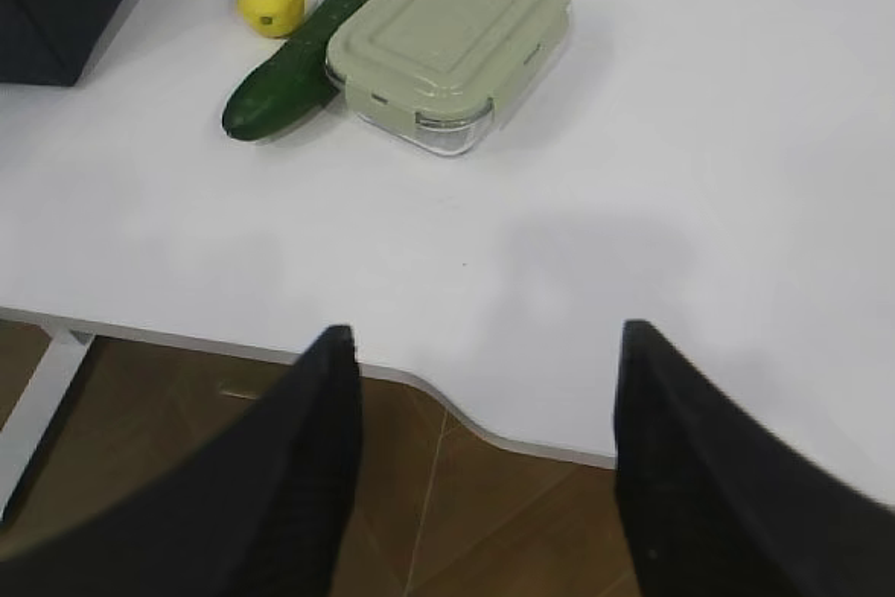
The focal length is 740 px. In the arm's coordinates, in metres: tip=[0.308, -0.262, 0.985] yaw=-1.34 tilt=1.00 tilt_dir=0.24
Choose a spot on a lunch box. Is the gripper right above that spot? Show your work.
Lunch box: pixel (452, 41)
Going straight down, the gripper lands at: (480, 574)
Error right in the picture ≈ -0.012 m
Error up in the picture ≈ 0.259 m
Picture right, in the arm's axes = (cos(yaw), sin(yaw)) = (cos(-1.34), sin(-1.34)) = (0.229, -0.973)
Picture up, in the arm's axes = (-sin(yaw), cos(yaw)) = (0.973, 0.229)
Move = error right · picture right + error up · picture up = -0.012 · (0.229, -0.973) + 0.259 · (0.973, 0.229) = (0.249, 0.071) m
New position = tip + move = (0.308, -0.262) + (0.249, 0.071) = (0.557, -0.191) m
Distance to move = √(0.249² + 0.071²) = 0.259 m
Lined up (within 0.02 m)? 0.259 ≥ 0.02, so no
